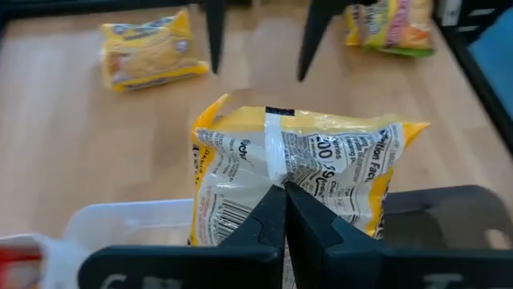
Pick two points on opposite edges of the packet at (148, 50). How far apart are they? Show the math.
Physical size ≈ 12.7 cm
Opposite edges: (102, 59), (193, 43)
Size in the image = sqrt((193 - 102)^2 + (59 - 43)^2) = 92 px
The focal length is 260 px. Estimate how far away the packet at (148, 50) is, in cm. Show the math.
Depth = focal length * physical size / size in the image = 260 * 12.7 / 92 = 35.9 cm
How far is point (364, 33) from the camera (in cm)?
38.0
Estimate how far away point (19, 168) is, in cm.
32.4
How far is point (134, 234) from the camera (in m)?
0.30
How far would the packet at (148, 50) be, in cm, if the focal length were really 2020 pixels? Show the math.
Depth = focal length * physical size / size in the image = 2020 * 12.7 / 92 = 278.8 cm
